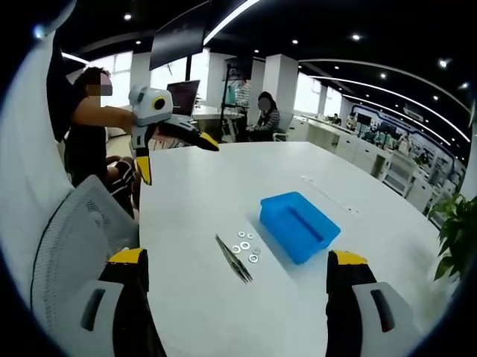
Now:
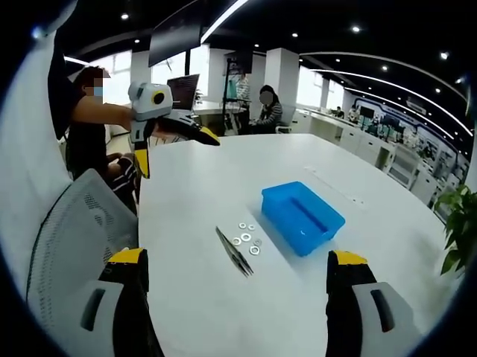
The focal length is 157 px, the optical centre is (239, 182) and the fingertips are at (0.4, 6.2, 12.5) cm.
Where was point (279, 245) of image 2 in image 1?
[277, 254]
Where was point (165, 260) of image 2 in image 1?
[166, 266]
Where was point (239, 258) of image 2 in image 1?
[239, 265]
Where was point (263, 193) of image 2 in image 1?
[262, 203]
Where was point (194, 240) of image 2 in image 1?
[195, 248]
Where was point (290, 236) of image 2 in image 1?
[287, 245]
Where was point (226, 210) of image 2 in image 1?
[226, 218]
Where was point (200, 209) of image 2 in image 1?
[199, 217]
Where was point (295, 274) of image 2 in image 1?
[292, 281]
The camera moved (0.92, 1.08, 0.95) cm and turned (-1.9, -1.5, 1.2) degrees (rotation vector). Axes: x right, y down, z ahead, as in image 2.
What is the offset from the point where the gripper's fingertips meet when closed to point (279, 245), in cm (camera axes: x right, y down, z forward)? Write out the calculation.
Same point in image 1: (277, 254)
Lens distortion: small
Corrected for the turn = (277, 254) rotated by (1.9, 1.5, -1.2) degrees = (282, 247)
Parallax in x = 282 − 279 = 3 px, too small to triangulate
Estimated depth ≈ 27.9 cm
Right of the camera ≈ 7.8 cm
Down from the camera ≈ 12.3 cm
From the fingertips = (right, down, depth) − fingertips = (7.8, 12.3, 27.9) − (0.4, 6.2, 12.5) = (7.4, 6.1, 15.4) cm
Would the fingertips close on that exact spot? no
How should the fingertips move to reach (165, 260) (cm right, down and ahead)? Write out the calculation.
Same point in image 1: (166, 266)
Lens distortion: too large to triangulate
Estimated depth ≈ 22.7 cm
Right of the camera ≈ -12.8 cm
Down from the camera ≈ 13.7 cm
From the fingertips = (right, down, depth) − fingertips = (-12.8, 13.7, 22.7) − (0.4, 6.2, 12.5) = (-13.2, 7.5, 10.2) cm
Would the fingertips close on that exact spot? no
